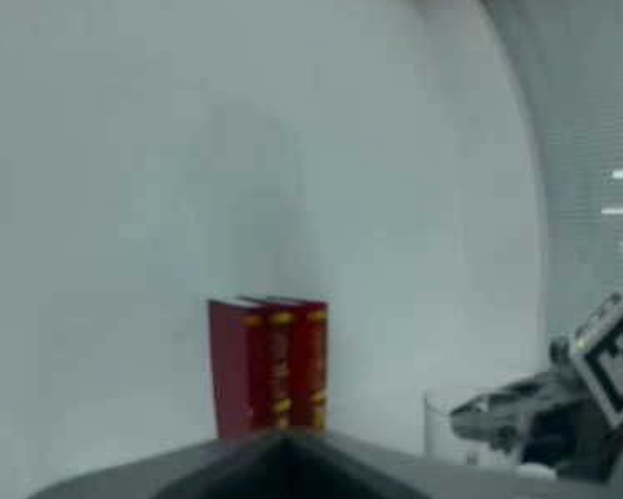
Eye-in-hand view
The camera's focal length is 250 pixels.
Operator: Which one's nearer, the spot at column 87, row 367 or the spot at column 422, row 342? Answer in a sentence.
Robot: Depth-wise, of the spot at column 87, row 367 and the spot at column 422, row 342, the nearer is the spot at column 87, row 367.
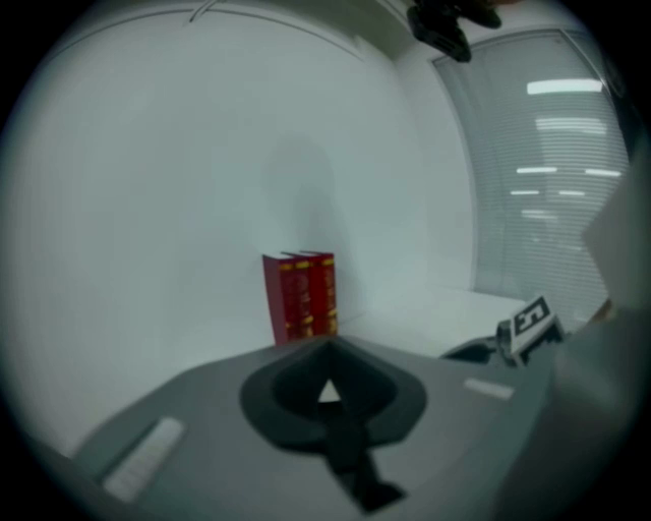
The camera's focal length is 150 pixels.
Operator: Which one's nearer, the spot at column 294, row 314 or the spot at column 437, row 347? Answer in a sentence.
Robot: Depth-wise, of the spot at column 294, row 314 and the spot at column 437, row 347, the nearer is the spot at column 294, row 314.
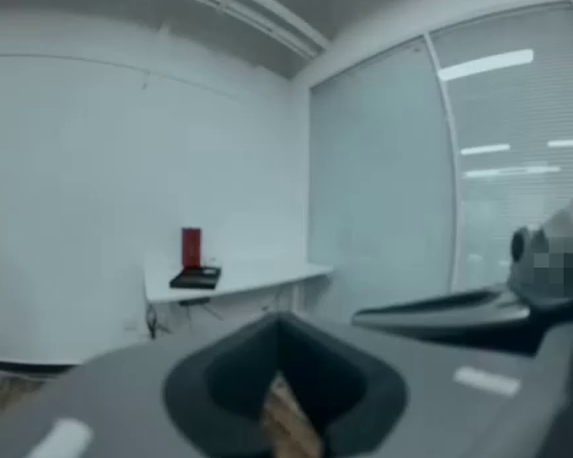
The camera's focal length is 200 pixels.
Operator: Which one's nearer, the spot at column 317, row 171 or the spot at column 172, row 219? Answer in a sentence.
Robot: Depth-wise, of the spot at column 317, row 171 and the spot at column 172, row 219, the nearer is the spot at column 172, row 219.
